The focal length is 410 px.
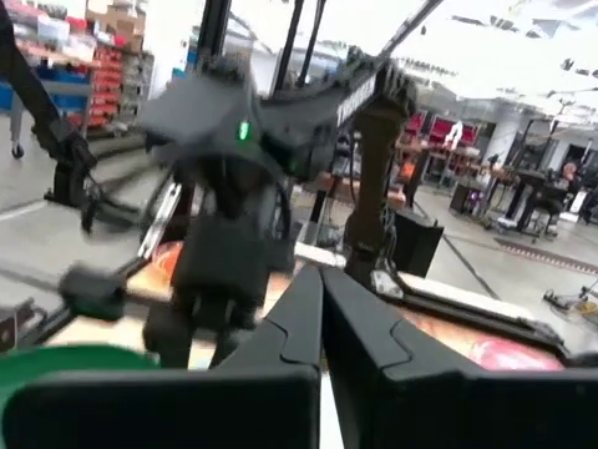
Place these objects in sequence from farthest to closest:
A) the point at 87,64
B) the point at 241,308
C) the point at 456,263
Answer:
the point at 87,64
the point at 456,263
the point at 241,308

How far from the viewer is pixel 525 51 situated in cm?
490.8

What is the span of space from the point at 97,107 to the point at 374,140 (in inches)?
211.95

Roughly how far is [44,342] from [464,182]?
562.8 centimetres

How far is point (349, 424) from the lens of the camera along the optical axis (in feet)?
0.252

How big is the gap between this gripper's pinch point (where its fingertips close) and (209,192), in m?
0.157

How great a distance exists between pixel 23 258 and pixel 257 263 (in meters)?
2.660

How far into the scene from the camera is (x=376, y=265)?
0.751 m

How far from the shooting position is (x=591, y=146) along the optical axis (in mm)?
5124

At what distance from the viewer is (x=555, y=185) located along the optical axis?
5256 millimetres

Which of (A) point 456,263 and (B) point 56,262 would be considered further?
(A) point 456,263

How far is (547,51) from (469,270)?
2.998 metres

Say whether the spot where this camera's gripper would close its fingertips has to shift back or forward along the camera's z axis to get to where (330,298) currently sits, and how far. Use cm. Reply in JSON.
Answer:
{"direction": "back", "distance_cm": 2.3}

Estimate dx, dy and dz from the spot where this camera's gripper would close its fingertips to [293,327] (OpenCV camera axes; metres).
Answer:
(-0.005, -0.001, -0.039)

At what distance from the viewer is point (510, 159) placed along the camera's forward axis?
534.4cm

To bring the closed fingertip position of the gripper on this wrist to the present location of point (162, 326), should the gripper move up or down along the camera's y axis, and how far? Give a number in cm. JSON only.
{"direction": "down", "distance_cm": 3.8}

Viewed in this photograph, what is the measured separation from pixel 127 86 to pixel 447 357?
5960 millimetres

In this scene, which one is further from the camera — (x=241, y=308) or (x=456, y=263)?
(x=456, y=263)

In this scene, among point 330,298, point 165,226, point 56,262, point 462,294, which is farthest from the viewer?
point 56,262

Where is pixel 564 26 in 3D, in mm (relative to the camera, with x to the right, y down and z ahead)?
(3029, -2253, 4759)

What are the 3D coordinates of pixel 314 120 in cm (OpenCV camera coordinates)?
(1.1, -7.7, 30.2)

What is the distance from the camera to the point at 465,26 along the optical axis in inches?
193.41

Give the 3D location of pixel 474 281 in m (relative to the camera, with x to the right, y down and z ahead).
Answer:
(1.508, 0.490, 3.575)

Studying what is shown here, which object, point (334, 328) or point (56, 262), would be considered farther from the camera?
point (56, 262)

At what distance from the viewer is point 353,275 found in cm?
75.4

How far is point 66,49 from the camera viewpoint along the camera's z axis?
4.555 m

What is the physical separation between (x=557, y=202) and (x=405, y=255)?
140.14 inches
